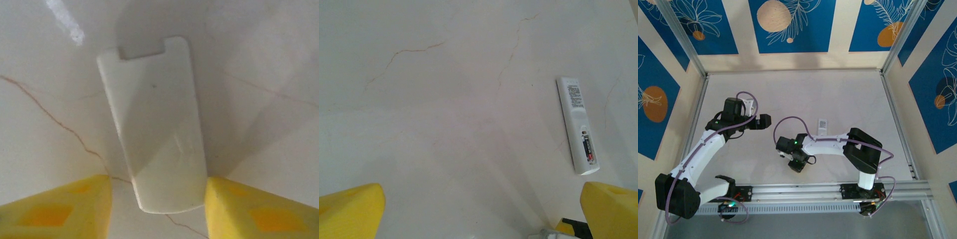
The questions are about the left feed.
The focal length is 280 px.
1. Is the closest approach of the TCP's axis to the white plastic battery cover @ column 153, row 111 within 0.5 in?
No.
